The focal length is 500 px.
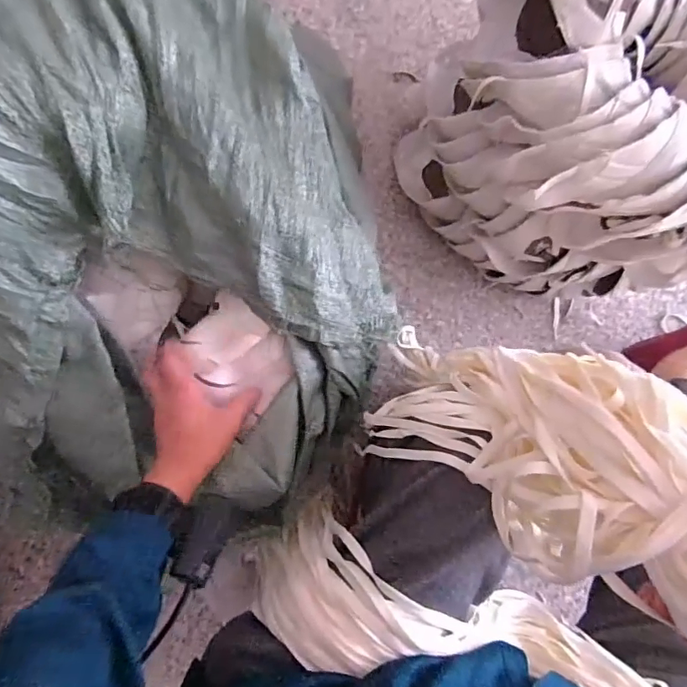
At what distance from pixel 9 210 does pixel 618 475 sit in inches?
19.35

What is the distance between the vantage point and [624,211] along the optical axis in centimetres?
56.4

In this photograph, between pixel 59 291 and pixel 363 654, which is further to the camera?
pixel 59 291

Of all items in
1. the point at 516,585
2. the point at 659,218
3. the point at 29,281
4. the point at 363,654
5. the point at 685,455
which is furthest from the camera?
the point at 516,585

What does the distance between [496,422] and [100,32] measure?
447 millimetres

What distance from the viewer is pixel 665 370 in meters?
0.758

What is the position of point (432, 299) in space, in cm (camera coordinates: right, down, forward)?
(15.7, -7.1, 85.4)

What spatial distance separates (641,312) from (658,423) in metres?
0.728

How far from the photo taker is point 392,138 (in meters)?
0.906

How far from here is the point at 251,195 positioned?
475 mm

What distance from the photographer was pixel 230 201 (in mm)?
482

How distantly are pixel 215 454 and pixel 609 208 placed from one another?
510 millimetres

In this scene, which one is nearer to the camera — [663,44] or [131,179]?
[131,179]

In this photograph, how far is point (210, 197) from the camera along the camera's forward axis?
1.600ft

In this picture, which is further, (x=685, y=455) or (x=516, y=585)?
(x=516, y=585)

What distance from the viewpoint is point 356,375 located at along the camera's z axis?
56.1 cm

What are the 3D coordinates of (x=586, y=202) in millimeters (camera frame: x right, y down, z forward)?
(283, -158, 573)

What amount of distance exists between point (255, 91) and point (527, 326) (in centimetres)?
58.4

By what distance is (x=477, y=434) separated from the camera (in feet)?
1.213

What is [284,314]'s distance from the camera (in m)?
0.506

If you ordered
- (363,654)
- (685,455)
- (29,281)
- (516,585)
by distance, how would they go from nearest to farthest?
(685,455)
(363,654)
(29,281)
(516,585)

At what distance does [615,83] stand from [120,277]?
581 millimetres

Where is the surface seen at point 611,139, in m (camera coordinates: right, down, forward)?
(0.283, -0.209, 0.525)
